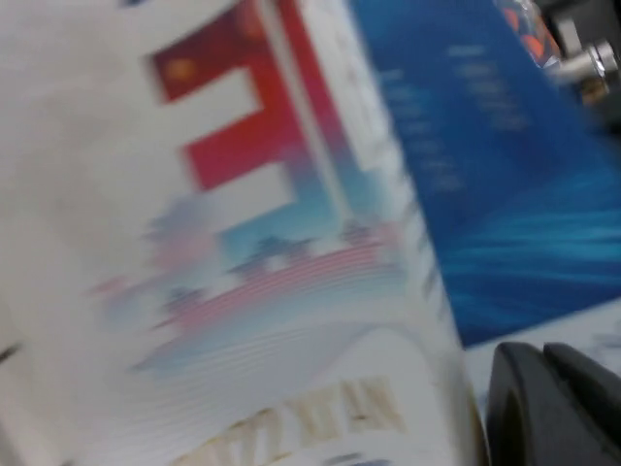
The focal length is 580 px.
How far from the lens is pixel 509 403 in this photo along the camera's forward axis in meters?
0.099

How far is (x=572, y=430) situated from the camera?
0.261 feet

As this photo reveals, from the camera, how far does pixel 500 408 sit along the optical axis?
0.107 metres

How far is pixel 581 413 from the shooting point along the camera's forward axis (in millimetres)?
85

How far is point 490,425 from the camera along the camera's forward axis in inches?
4.49

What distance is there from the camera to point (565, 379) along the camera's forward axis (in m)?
0.096

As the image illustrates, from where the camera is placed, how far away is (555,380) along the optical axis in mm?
94

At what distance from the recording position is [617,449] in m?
0.076

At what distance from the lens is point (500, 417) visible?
10.7 cm

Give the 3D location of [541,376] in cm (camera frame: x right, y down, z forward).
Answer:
(3.8, 2.2, 9.5)
